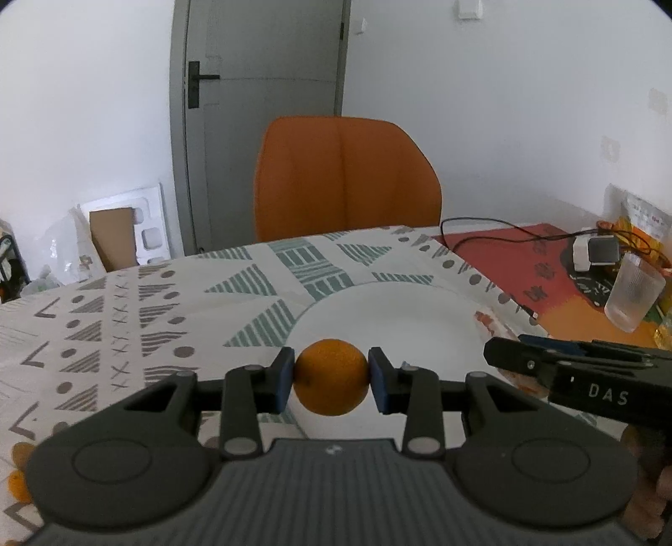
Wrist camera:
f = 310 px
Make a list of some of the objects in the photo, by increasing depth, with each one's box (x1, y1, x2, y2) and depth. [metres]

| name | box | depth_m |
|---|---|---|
| white round plate | [286, 282, 496, 447] | 0.278 |
| orange leather chair | [254, 117, 441, 242] | 0.654 |
| gray door | [184, 0, 344, 251] | 1.232 |
| brown cardboard piece | [89, 208, 138, 272] | 1.249 |
| white styrofoam packaging | [80, 185, 171, 265] | 1.381 |

